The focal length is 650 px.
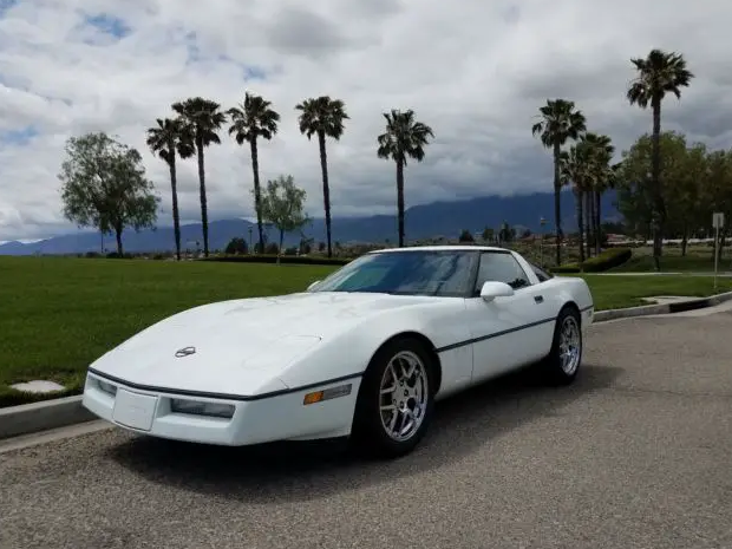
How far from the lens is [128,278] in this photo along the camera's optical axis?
58.5 ft

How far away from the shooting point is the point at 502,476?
3640mm

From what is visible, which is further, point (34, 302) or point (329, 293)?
point (34, 302)

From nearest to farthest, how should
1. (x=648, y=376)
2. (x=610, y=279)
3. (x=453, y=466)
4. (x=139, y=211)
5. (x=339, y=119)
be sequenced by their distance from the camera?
(x=453, y=466), (x=648, y=376), (x=610, y=279), (x=339, y=119), (x=139, y=211)

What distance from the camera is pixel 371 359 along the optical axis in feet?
12.4

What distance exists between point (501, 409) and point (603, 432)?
35.1 inches

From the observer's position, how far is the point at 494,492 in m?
3.39

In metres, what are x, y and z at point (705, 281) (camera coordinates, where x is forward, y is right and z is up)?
(23.10, 12.02, -0.25)

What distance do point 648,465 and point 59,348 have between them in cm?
554

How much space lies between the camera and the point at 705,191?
5762 cm

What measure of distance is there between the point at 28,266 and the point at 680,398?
70.4ft

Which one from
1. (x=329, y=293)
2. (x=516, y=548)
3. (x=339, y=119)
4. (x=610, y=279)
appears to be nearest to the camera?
(x=516, y=548)

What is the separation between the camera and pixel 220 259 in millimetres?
48520

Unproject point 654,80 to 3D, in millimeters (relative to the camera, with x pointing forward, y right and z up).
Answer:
(41029, 18128, 12160)

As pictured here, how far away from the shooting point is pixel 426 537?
2.88m

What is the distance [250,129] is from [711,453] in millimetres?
55041

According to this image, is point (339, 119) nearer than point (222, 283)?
No

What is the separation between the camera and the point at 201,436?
331 centimetres

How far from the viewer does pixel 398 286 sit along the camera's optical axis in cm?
499

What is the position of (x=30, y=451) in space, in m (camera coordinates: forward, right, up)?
(4.13, -2.11, -1.11)

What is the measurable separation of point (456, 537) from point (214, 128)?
56847mm

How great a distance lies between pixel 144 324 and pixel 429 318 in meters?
5.32

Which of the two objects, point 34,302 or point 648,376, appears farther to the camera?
point 34,302
